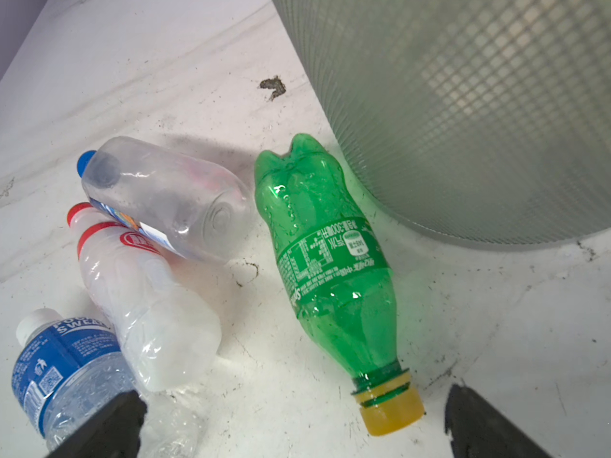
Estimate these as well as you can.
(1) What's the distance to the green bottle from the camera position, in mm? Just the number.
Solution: 166
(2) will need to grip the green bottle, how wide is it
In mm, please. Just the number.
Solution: 54
